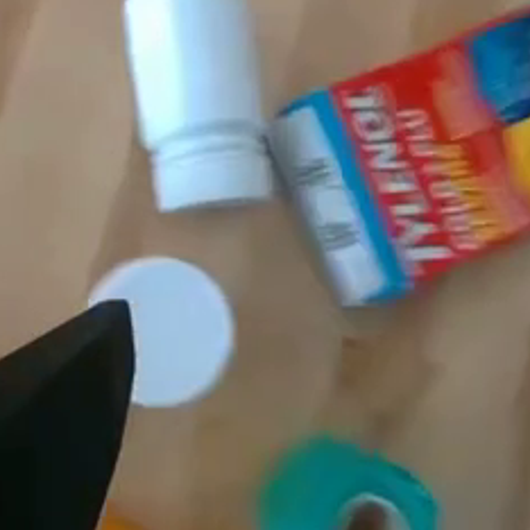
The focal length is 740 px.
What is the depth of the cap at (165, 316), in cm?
17.3
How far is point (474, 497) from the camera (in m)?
0.254
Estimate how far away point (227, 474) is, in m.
0.236
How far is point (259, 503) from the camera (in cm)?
23.7
